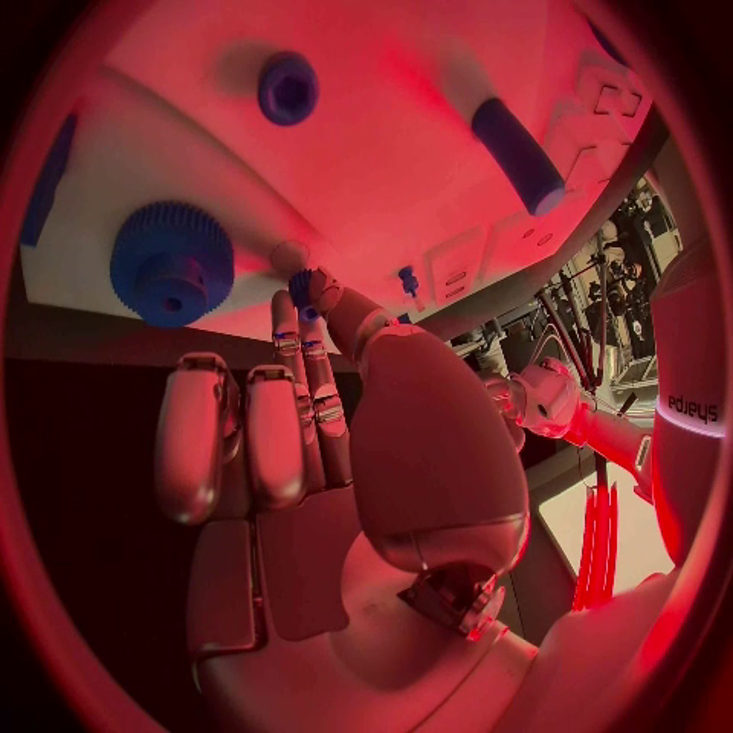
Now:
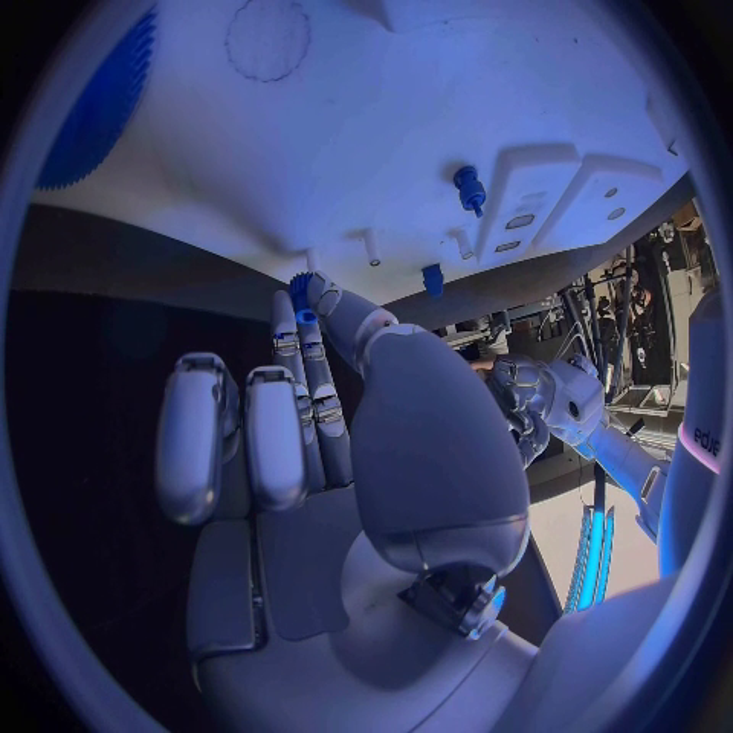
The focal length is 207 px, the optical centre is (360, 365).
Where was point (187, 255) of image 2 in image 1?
[236, 342]
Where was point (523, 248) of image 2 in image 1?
[470, 287]
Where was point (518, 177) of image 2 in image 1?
[440, 262]
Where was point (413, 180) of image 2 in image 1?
[371, 285]
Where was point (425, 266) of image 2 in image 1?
[396, 317]
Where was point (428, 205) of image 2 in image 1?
[385, 291]
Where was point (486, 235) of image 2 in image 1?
[434, 292]
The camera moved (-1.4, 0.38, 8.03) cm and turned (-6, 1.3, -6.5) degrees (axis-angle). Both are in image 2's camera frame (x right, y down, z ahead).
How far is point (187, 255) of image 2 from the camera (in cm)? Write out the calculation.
In image 1: (236, 342)
Lens distortion: too large to triangulate
Estimated depth ≈ 9.5 cm
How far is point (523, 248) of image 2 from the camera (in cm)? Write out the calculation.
In image 1: (470, 287)
Lens distortion: too large to triangulate
Estimated depth ≈ 15.5 cm
